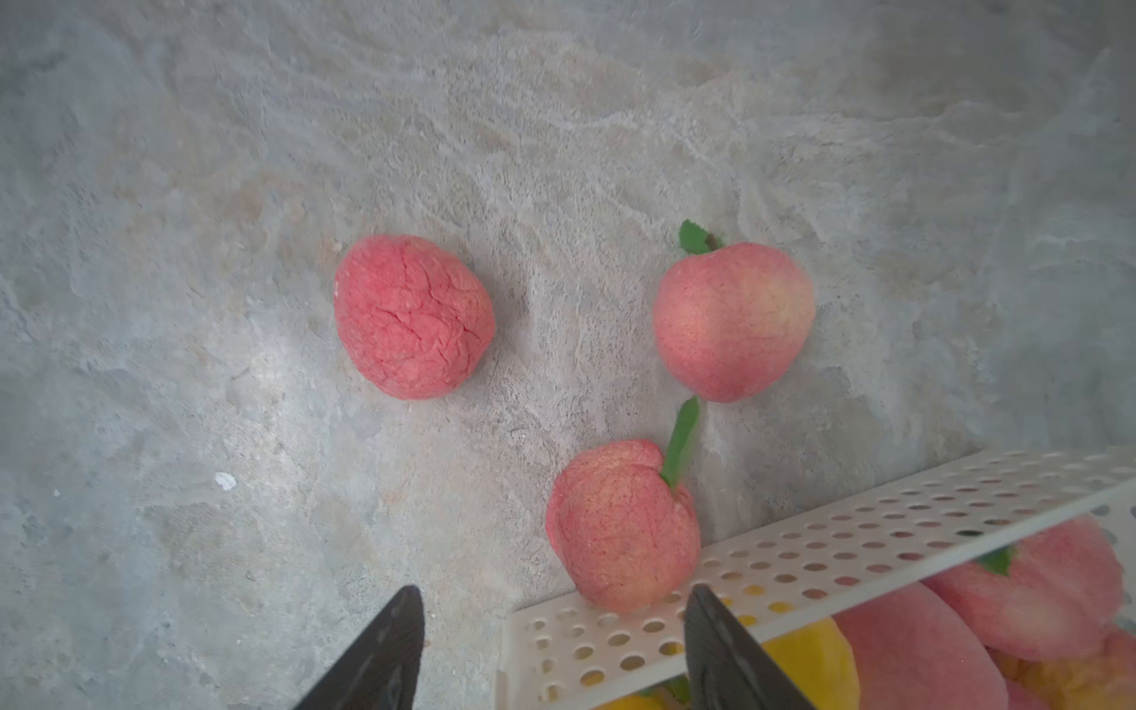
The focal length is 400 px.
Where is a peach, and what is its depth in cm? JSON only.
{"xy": [621, 530], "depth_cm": 15.3}
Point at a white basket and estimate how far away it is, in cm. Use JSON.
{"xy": [861, 536], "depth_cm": 17.5}
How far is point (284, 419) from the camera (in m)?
0.192
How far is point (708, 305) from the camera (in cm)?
17.1
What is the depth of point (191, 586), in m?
0.181
